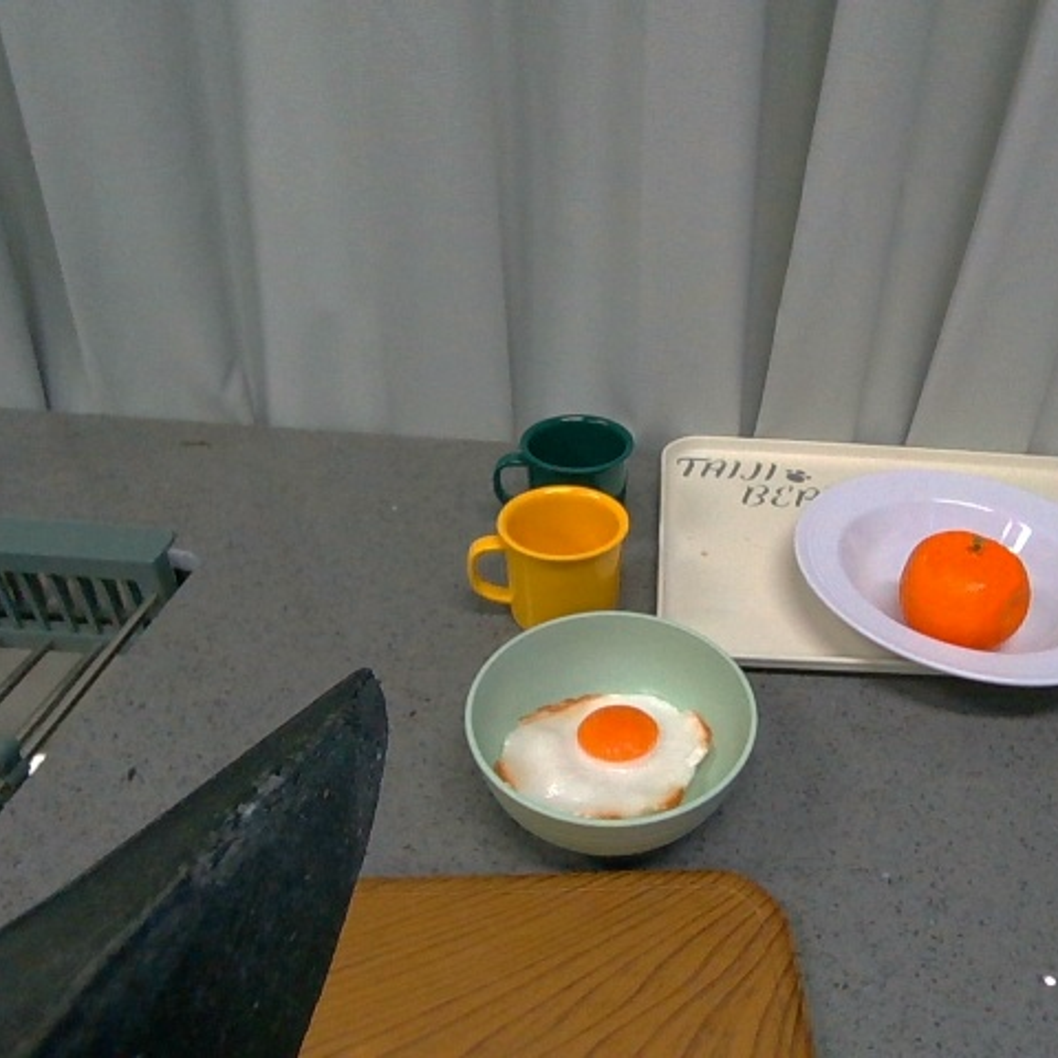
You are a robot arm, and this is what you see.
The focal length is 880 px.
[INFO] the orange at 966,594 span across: 8 centimetres
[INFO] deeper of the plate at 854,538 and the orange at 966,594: the plate
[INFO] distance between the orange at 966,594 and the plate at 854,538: 12 centimetres
